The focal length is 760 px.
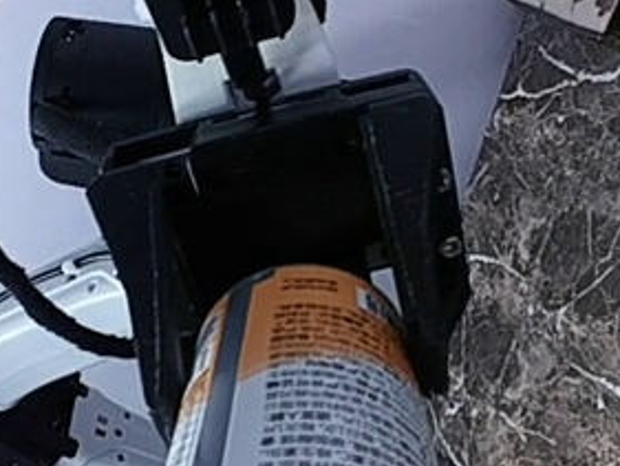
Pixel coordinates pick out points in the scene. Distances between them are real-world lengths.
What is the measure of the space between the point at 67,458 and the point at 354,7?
0.498 meters

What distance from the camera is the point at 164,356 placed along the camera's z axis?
0.165m

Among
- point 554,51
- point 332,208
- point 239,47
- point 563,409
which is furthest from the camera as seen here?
point 554,51

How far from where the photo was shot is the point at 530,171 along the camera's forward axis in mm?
637

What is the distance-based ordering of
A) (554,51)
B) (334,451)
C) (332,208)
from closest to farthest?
1. (334,451)
2. (332,208)
3. (554,51)

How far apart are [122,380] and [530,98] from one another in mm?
475

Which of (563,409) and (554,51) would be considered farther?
(554,51)

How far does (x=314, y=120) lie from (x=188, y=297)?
5.9 cm

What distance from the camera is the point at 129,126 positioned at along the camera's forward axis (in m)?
0.285

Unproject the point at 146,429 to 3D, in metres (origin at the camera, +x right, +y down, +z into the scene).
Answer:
(-0.117, 0.140, 0.522)

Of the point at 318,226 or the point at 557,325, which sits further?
the point at 557,325

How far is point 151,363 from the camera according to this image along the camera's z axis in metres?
0.162

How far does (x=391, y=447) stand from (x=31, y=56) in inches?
26.05

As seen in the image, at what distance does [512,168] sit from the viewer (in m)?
0.669

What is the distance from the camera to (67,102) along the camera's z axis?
0.277 meters

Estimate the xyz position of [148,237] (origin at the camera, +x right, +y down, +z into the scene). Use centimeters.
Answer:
(-4.0, 0.1, 18.5)

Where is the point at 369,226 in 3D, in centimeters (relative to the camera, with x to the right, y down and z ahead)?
(1.7, -0.2, 21.6)

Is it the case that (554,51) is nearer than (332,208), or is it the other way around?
(332,208)

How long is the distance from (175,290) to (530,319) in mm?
453

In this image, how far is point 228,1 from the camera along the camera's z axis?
18.2cm

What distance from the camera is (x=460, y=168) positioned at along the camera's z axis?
2.555ft

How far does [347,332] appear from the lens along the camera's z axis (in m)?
0.146

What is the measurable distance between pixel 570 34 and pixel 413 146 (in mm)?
500
